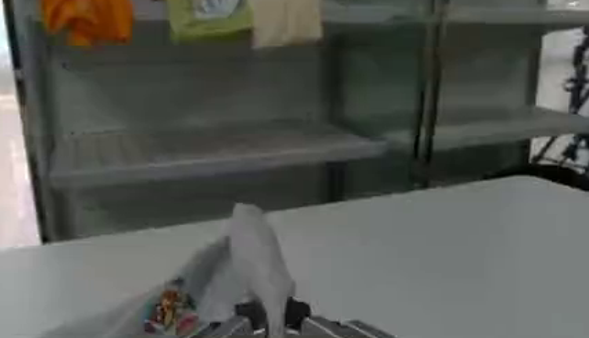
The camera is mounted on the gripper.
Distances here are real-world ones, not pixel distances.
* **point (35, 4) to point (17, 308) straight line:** 78 centimetres
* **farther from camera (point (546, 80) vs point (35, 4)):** Point (546, 80)
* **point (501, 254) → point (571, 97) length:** 199 centimetres
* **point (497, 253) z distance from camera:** 52 centimetres
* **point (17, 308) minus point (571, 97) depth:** -182 centimetres
